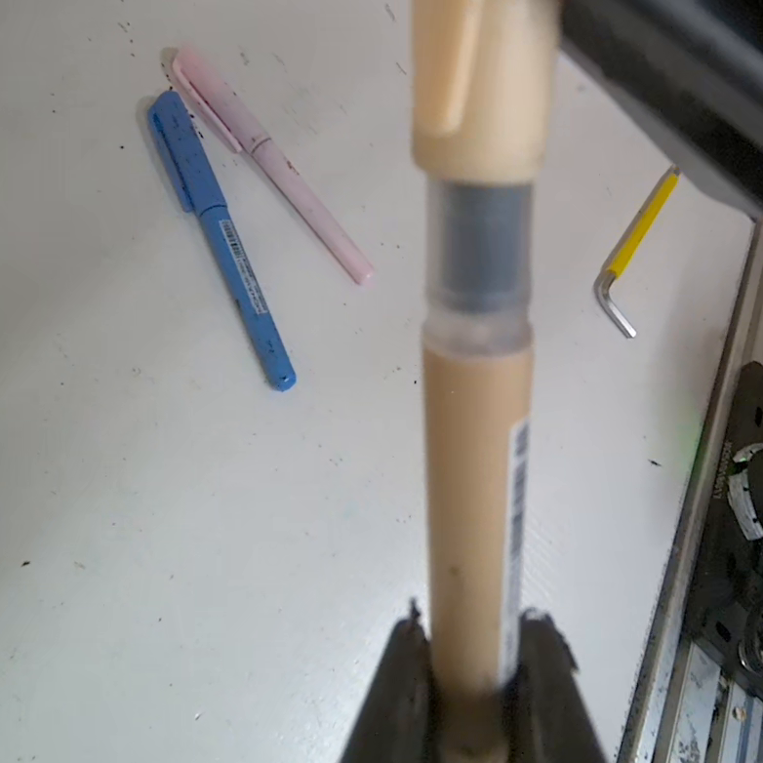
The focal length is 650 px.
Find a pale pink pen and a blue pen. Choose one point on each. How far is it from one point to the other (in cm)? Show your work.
Pale pink pen: pixel (206, 89), depth ~ 31.1 cm
Blue pen: pixel (193, 179), depth ~ 28.4 cm
Gap across the image ~ 4.4 cm
Depth gap = 31.1 - 28.4 = 2.7 cm
Distance = sqrt(gap across the image**2 + depth gap**2) = sqrt(4.4**2 + 2.7**2) = 5.2 cm
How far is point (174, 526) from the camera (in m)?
0.232
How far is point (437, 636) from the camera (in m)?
0.075
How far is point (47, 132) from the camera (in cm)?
26.8
